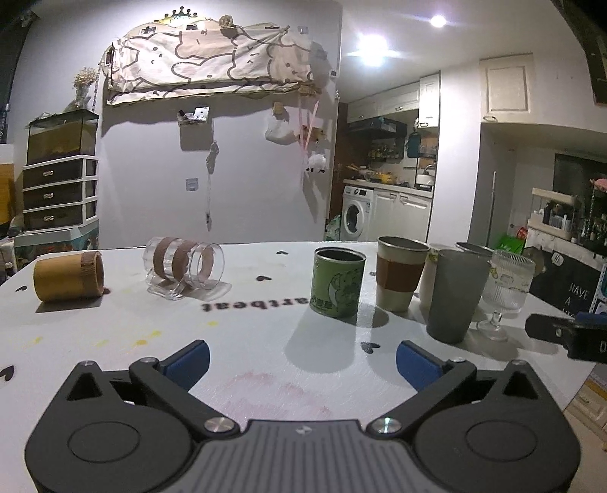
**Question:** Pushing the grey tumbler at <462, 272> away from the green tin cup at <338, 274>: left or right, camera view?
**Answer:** right

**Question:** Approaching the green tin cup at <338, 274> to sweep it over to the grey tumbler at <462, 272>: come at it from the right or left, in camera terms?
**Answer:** left

